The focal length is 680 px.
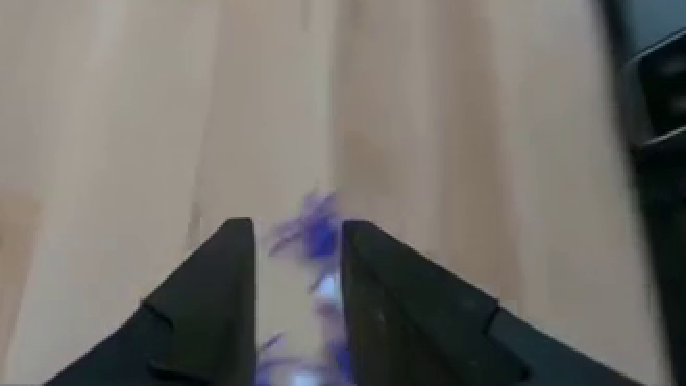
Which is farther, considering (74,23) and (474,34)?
(474,34)

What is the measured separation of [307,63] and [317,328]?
0.316ft

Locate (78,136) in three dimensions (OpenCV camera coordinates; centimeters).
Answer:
(-8.1, -1.7, 19.7)

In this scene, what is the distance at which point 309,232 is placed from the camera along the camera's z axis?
8.82 inches

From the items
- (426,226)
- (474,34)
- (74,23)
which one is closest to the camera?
(74,23)

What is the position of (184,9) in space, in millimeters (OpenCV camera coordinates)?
(-57, -66, 232)

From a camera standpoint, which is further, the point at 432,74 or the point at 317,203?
the point at 432,74

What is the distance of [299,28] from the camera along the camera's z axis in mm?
253

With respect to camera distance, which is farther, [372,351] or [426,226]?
[426,226]

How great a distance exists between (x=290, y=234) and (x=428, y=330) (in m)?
0.151

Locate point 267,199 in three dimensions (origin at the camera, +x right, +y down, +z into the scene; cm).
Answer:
(-2.5, 0.2, 22.2)

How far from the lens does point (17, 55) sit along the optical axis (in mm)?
197

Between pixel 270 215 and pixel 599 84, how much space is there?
0.181m

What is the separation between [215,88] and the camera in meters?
0.227

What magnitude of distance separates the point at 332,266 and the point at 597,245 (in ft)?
0.387

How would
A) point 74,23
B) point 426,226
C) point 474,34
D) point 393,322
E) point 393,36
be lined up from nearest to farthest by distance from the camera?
point 393,322, point 74,23, point 426,226, point 393,36, point 474,34

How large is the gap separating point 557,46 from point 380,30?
9.3cm

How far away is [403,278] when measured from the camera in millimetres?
86

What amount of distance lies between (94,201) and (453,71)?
0.514 feet

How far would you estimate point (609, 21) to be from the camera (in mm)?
342

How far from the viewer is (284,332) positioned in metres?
0.208

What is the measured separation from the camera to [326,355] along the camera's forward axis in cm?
21.2

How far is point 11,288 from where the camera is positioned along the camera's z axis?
17.4 centimetres
